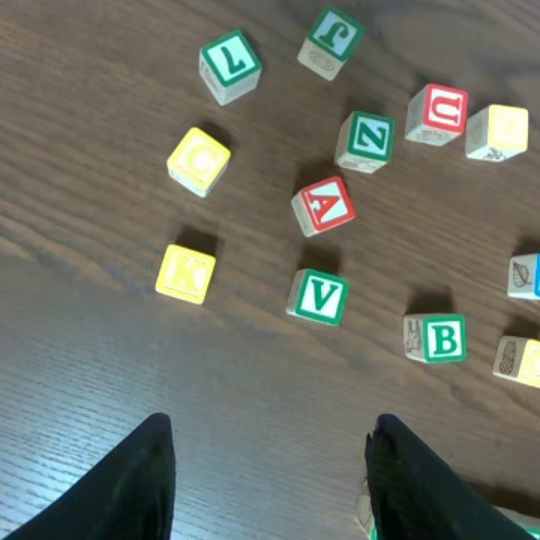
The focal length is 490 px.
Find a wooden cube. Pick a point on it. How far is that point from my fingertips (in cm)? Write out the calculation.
Where the fingertips would meet: at (262, 443), depth ≈ 9.5 cm
Wooden cube: at (228, 62), depth ≈ 30.8 cm
Forward = object depth − fingertip depth = 30.8 − 9.5 = 21.3 cm
Right of the fingertips ≈ -2.4 cm
Down from the fingertips ≈ -16.6 cm
Distance = √(forward² + right² + down²) = √(21.3² + (-2.4)² + (-16.6)²) = 27.1 cm
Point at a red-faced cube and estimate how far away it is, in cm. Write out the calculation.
Location: (438, 104)
Opposite edges: (408, 110), (465, 120)
Apparent span = √((465 − 408)² + (120 − 110)²) = 58 px
Real span ≈ 4.0 cm
Distance = focal length × real span / apparent span = 490 × 4.0 / 58 = 33.8 cm
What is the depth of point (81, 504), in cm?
6.1
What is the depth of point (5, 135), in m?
0.314
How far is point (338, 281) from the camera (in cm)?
31.1
